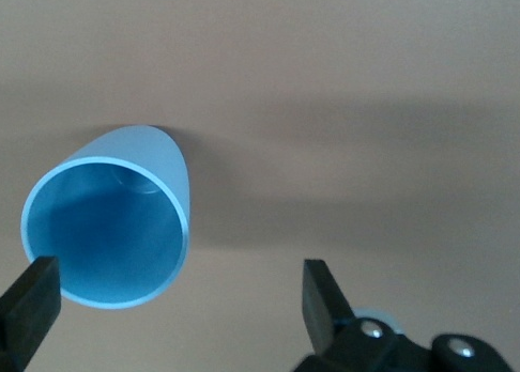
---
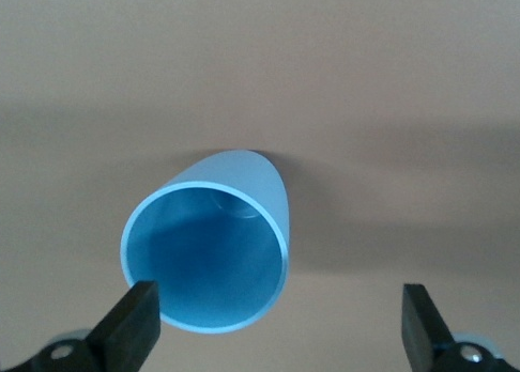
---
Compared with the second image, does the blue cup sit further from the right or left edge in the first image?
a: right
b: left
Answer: a
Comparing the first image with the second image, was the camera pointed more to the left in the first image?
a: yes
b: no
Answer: b
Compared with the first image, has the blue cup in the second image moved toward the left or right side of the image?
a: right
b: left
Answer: a
